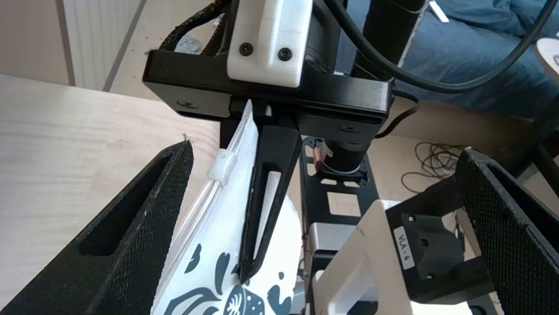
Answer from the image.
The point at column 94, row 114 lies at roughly 0.42 meters from the camera.
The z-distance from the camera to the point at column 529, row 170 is 0.28 meters.
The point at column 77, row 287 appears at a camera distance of 0.07 meters.
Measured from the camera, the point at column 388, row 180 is 1.61 meters away.
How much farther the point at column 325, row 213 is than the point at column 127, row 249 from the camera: 0.52 meters.
